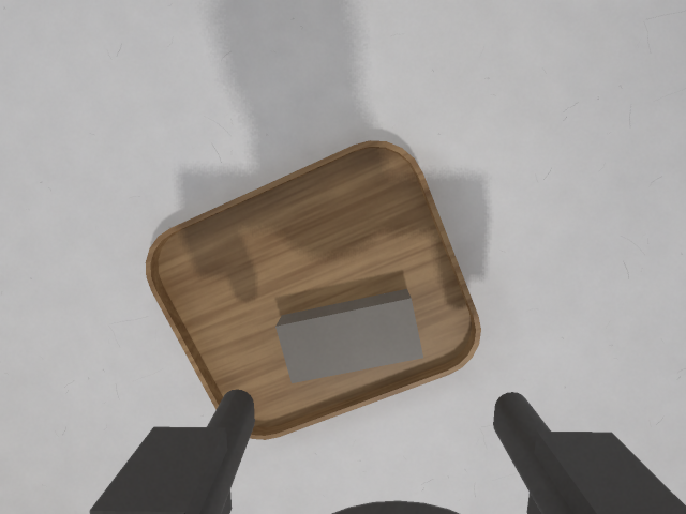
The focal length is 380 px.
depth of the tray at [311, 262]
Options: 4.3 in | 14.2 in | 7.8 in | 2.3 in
7.8 in
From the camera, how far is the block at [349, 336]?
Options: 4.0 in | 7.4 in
7.4 in
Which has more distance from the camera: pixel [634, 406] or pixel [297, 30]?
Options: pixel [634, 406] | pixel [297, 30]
pixel [634, 406]
